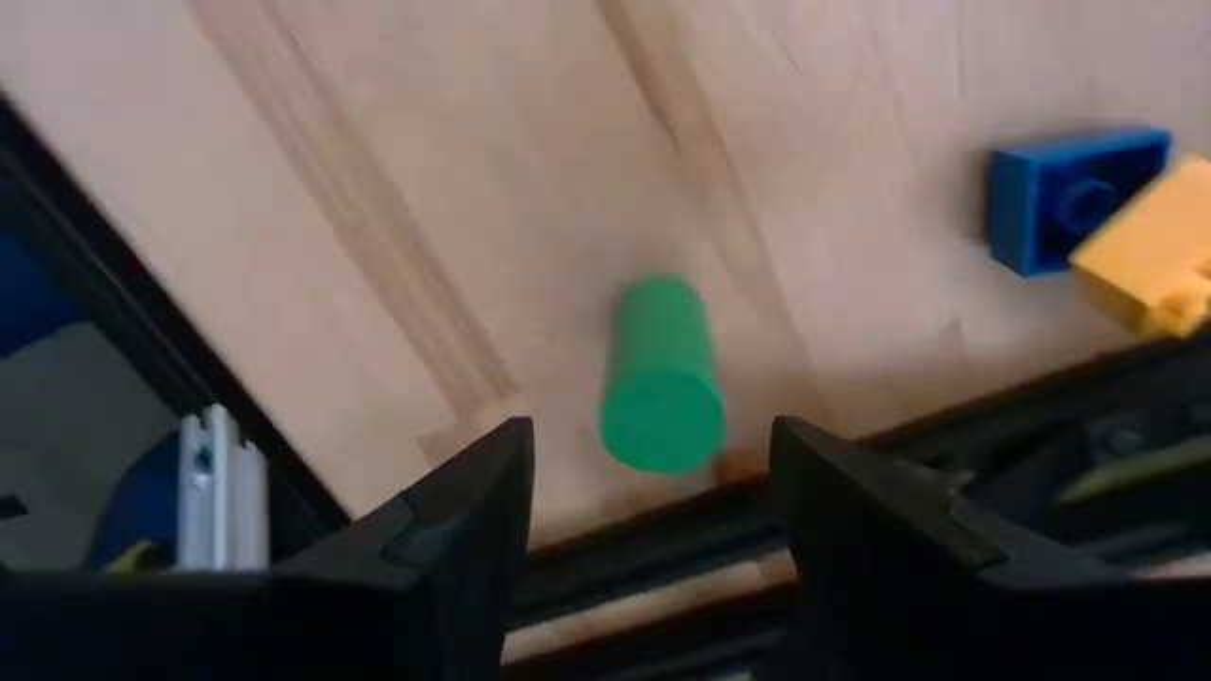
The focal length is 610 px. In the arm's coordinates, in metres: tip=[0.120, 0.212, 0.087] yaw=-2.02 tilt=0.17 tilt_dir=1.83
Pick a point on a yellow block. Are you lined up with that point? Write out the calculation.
Yellow block: at (1141, 263)
Going straight down, the gripper lands at: (675, 336)
Offset right in the picture: about 0.105 m
Offset up in the picture: about 0.019 m
Picture right, in the arm's axes = (cos(yaw), sin(yaw)) = (cos(-2.02), sin(-2.02)) = (-0.434, -0.901)
Picture up, in the arm's axes = (-sin(yaw), cos(yaw)) = (0.901, -0.434)
Move = offset right * picture right + offset up * picture up = 0.105 * (-0.434, -0.901) + 0.019 * (0.901, -0.434) = (-0.028, -0.103) m
Target = tip + move = (0.120, 0.212) + (-0.028, -0.103) = (0.092, 0.109) m
Distance to move = sqrt((-0.028)^2 + (-0.103)^2) = 0.107 m
Lined up (within 0.02 m)? 0.107 >= 0.02, so no
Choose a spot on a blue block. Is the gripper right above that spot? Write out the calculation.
Blue block: at (1066, 180)
Going straight down, the gripper lands at: (675, 336)
Offset right in the picture: about 0.095 m
Offset up in the picture: about 0.033 m
Picture right, in the arm's axes = (cos(yaw), sin(yaw)) = (cos(-2.02), sin(-2.02)) = (-0.434, -0.901)
Picture up, in the arm's axes = (-sin(yaw), cos(yaw)) = (0.901, -0.434)
Move = offset right * picture right + offset up * picture up = 0.095 * (-0.434, -0.901) + 0.033 * (0.901, -0.434) = (-0.011, -0.100) m
Target = tip + move = (0.120, 0.212) + (-0.011, -0.100) = (0.109, 0.112) m
Distance to move = sqrt((-0.011)^2 + (-0.100)^2) = 0.101 m
Lined up (within 0.02 m)? 0.101 >= 0.02, so no
